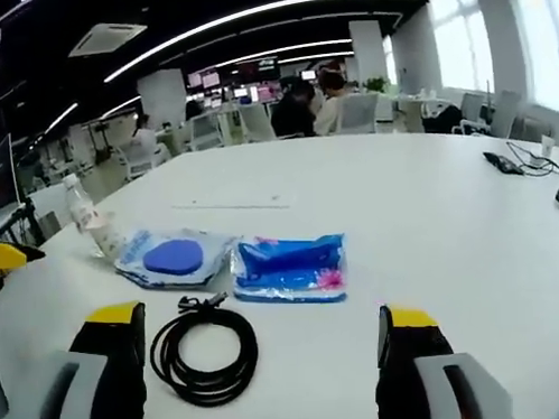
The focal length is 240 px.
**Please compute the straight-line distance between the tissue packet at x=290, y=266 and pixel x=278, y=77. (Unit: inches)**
134

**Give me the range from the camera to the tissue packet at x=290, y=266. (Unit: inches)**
11

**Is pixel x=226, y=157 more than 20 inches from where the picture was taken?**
Yes

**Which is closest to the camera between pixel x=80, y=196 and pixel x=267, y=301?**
pixel x=267, y=301

